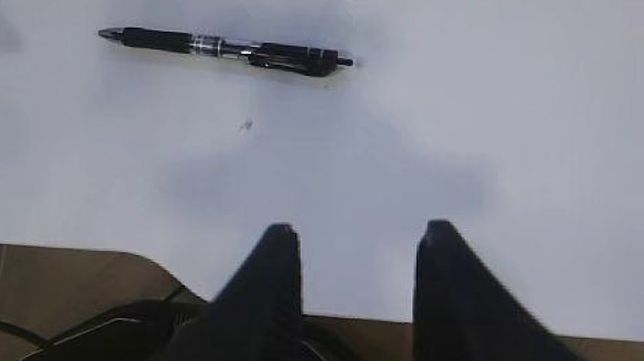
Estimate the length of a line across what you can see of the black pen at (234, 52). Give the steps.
Real size ≈ 14.2 cm
Opposite edges: (100, 36), (345, 66)
Size in the image = √((345 - 100)² + (66 - 36)²) = 247 px
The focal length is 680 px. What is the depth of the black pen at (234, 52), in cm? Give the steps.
Depth = focal length × real size / size in the image = 680 × 14.2 / 247 = 39.1 cm
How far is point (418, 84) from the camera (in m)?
0.373
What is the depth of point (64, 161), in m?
0.378
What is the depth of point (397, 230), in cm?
35.5
